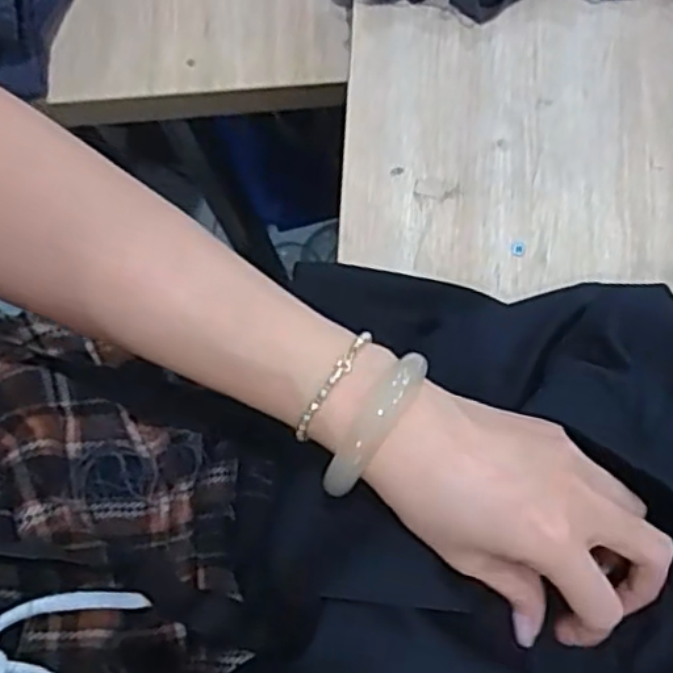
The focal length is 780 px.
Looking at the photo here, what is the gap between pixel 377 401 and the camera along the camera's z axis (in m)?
0.318

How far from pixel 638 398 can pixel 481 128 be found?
187mm

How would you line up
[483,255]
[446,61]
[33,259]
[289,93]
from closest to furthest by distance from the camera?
[33,259], [483,255], [446,61], [289,93]

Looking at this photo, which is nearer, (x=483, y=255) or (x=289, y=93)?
(x=483, y=255)

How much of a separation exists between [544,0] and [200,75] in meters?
0.220

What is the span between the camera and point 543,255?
0.418 meters

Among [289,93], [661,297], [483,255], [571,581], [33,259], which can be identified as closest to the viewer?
[571,581]

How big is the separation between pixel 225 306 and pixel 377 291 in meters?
0.113

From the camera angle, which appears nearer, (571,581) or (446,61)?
(571,581)

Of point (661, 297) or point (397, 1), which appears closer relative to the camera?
point (661, 297)

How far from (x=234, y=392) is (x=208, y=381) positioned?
1.2 centimetres

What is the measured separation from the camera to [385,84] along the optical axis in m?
0.469

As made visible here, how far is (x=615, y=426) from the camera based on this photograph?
348mm

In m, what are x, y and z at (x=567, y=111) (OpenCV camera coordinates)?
(0.134, -0.129, 0.447)

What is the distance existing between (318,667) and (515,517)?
12.4 centimetres

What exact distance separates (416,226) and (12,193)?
0.202 meters

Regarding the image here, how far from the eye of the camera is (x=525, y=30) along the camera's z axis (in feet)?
1.533

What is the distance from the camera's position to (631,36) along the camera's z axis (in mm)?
463

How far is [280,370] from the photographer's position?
31.4 centimetres

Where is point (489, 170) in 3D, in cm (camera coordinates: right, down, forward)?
(8.8, -9.3, 44.2)

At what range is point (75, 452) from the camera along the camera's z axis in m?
0.403

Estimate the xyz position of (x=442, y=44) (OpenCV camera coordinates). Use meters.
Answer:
(0.065, -0.172, 0.473)

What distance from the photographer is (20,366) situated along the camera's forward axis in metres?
0.400
